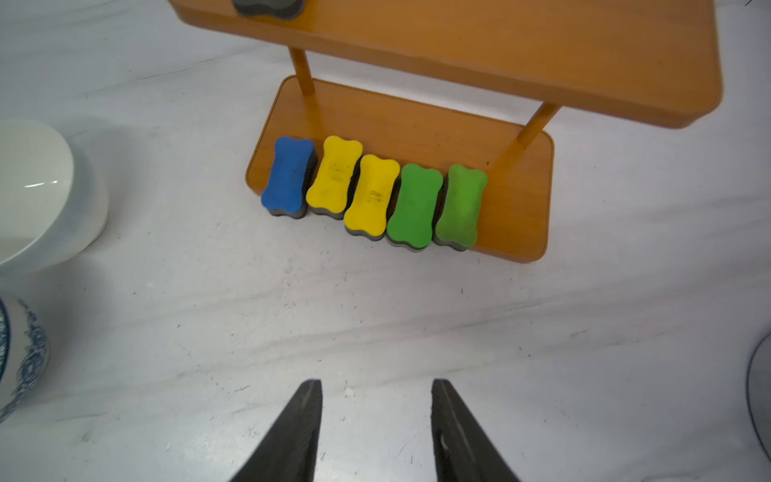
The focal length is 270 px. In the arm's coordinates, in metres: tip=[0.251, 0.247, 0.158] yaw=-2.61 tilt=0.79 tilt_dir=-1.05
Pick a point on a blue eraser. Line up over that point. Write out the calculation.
Blue eraser: at (295, 158)
Spot straight below the gripper: (373, 361)
Error right in the picture ~ -0.075 m
Error up in the picture ~ 0.166 m
Picture right, in the arm's axes = (cos(yaw), sin(yaw)) = (cos(-2.61), sin(-2.61)) = (-0.862, -0.507)
Picture up, in the arm's axes = (-sin(yaw), cos(yaw)) = (0.507, -0.862)
Move = error right * picture right + error up * picture up = -0.075 * (-0.862, -0.507) + 0.166 * (0.507, -0.862) = (0.149, -0.105) m
Goal = tip + move = (0.251, 0.247) + (0.149, -0.105) = (0.400, 0.142) m
Length of the move = sqrt(0.149**2 + (-0.105)**2) = 0.182 m
Already lined up (within 0.02 m)? 0.182 >= 0.02, so no
